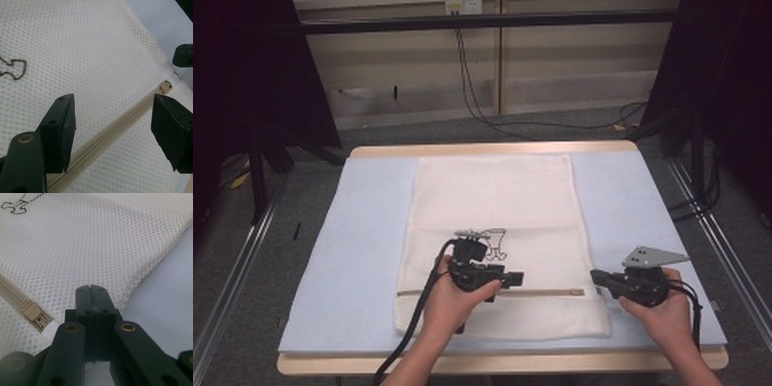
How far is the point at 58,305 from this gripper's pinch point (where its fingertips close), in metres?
0.020

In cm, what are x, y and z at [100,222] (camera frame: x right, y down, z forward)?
(0.3, -7.4, 19.4)

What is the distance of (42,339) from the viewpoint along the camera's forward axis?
90 millimetres

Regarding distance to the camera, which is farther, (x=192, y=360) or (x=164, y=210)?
(x=164, y=210)

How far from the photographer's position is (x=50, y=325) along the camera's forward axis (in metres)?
0.096

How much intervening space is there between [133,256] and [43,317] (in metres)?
0.100

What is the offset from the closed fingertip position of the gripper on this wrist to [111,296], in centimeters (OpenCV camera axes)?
(1.5, -0.2, 0.6)

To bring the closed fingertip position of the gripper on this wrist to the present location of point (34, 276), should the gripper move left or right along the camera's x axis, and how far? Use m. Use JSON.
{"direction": "left", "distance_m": 0.044}

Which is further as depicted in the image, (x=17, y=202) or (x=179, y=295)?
(x=17, y=202)

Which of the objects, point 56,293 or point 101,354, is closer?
point 101,354

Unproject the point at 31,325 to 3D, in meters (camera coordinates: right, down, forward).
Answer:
(-0.036, 0.020, 0.094)

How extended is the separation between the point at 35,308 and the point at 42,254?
77 mm

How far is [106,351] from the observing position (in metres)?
0.078

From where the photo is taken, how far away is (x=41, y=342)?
3.50 inches

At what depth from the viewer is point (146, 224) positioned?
187mm

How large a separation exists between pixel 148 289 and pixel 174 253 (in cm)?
5.5

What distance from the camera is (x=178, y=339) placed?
0.126 meters

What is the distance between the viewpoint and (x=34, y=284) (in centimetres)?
12.6

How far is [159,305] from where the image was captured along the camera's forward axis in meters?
0.144

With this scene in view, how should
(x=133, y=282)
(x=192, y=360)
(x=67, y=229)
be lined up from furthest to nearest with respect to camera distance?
(x=67, y=229) > (x=133, y=282) > (x=192, y=360)

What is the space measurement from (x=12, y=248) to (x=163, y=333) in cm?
15.5

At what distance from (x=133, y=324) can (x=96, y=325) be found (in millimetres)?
15

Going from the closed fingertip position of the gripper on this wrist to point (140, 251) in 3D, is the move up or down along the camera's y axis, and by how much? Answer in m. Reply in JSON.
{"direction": "up", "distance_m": 0.041}

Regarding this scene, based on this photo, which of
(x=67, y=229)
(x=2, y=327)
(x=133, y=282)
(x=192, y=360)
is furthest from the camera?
(x=67, y=229)

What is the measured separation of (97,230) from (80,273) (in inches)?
2.66

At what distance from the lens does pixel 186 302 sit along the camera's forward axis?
14.5 cm

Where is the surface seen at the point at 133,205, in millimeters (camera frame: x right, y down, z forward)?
(40, -95, 203)
